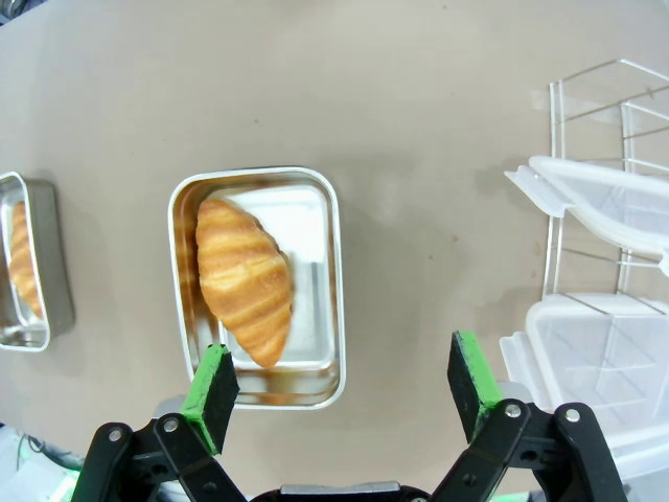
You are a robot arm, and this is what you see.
| the point at (441, 195) depth | 12 inches |
| range to the point at (107, 101) | 12 inches |
| distance from camera to the point at (552, 400) | 8 inches |
| the point at (468, 68) range from camera | 11 inches |
| more remote of the point at (28, 316) and the point at (230, 188) | the point at (28, 316) |
| the point at (638, 328) depth from viewpoint | 11 inches |
| dist the point at (107, 101) to the point at (552, 400) | 18 inches |
